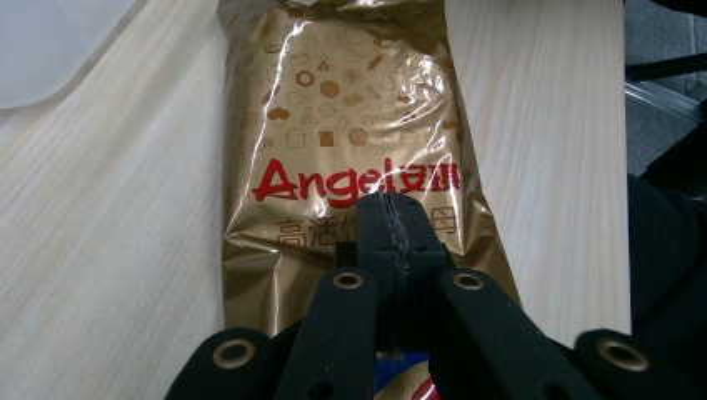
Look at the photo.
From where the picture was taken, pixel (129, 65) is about 13.6 cm away.
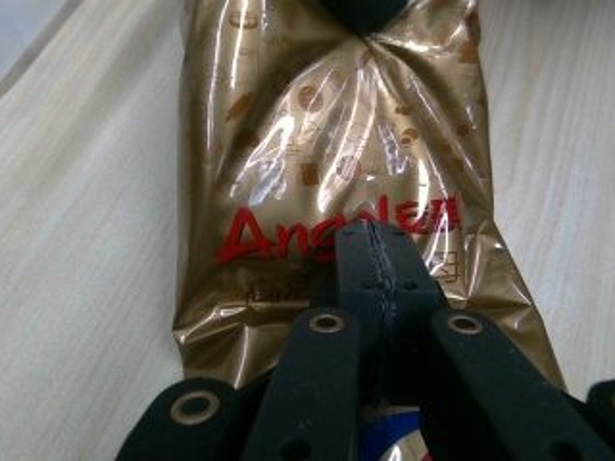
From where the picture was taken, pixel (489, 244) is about 9.8 cm away.
